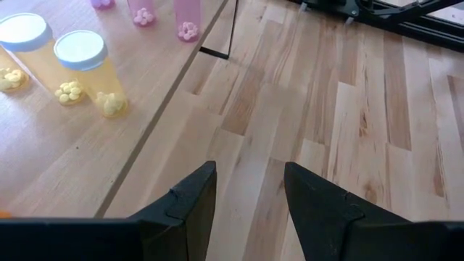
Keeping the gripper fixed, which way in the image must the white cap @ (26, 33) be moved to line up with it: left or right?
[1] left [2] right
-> [2] right
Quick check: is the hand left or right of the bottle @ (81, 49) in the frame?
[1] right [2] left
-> [1] right
